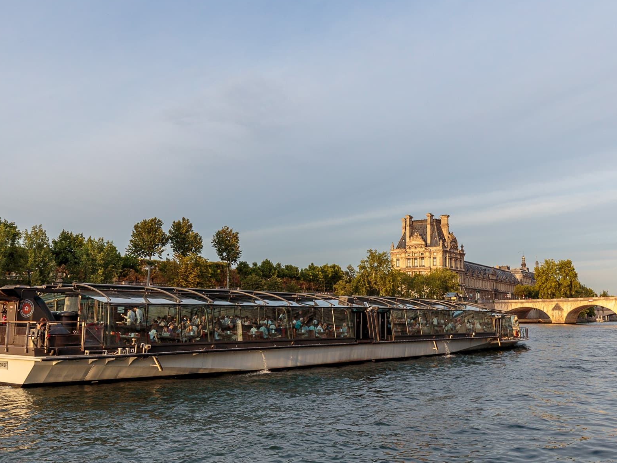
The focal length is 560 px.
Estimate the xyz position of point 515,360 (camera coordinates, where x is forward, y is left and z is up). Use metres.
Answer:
(46.16, -16.71, -10.47)

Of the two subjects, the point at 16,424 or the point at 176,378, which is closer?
the point at 16,424

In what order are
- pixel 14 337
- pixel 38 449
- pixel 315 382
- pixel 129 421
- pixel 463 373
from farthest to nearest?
pixel 463 373, pixel 315 382, pixel 14 337, pixel 129 421, pixel 38 449

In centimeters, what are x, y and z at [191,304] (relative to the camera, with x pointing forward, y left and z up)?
(3016, 631, -393)

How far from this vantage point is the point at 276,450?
17072 mm

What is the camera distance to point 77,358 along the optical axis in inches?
996

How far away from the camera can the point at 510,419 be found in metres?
22.3

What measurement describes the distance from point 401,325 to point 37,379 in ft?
91.1

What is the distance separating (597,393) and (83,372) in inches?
997

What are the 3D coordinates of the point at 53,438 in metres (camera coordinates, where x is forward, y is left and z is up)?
(17.46, 7.94, -6.45)

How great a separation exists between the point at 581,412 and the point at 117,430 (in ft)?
60.8

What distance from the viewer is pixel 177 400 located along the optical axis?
23751 millimetres

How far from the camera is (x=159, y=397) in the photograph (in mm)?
24370

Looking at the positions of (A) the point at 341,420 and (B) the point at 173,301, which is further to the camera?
(B) the point at 173,301

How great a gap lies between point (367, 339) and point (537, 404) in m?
16.3

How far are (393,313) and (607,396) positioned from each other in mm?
18055

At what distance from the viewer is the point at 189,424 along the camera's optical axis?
19809mm

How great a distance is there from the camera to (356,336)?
134 ft

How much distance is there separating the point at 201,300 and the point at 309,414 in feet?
37.9

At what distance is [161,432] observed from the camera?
18.5 metres

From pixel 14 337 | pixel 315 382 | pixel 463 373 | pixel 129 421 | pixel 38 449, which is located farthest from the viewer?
pixel 463 373

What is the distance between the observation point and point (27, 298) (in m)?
27.4

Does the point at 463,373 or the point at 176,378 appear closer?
the point at 176,378
